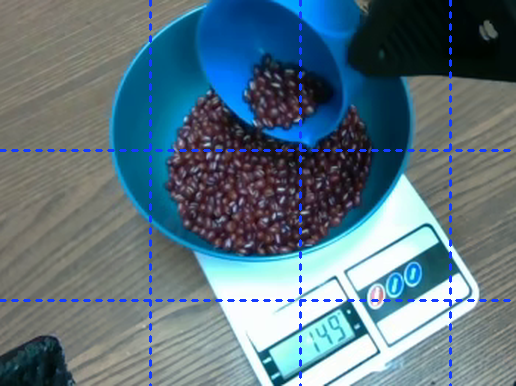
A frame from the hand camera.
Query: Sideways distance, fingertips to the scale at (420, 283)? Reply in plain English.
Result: In the left-right direction, the scale at (420, 283) is displaced from the claw by 3 inches to the right.
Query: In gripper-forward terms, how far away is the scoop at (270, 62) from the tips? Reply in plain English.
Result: Moving straight along its axis, the tool tip reaches the level of the scoop at (270, 62) after 8 inches.
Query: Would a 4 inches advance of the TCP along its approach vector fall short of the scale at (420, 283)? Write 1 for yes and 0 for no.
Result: 1
